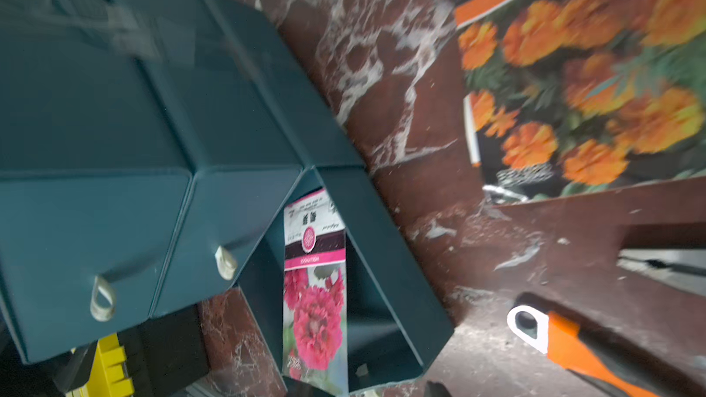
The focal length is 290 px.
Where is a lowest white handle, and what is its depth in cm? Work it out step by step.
Position in the image: (100, 311)
Opposite edges: (100, 321), (106, 281)
Size in pixels = sqrt((106 - 100)^2 + (321 - 281)^2) = 40 px
Actual size: about 2.4 cm
Depth = focal length * actual size / size in pixels = 290 * 2.4 / 40 = 17.4 cm
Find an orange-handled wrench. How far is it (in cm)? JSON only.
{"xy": [609, 366], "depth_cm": 17.2}
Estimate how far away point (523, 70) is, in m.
0.168
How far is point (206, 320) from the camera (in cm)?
58.0
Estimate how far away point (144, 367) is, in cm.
51.2
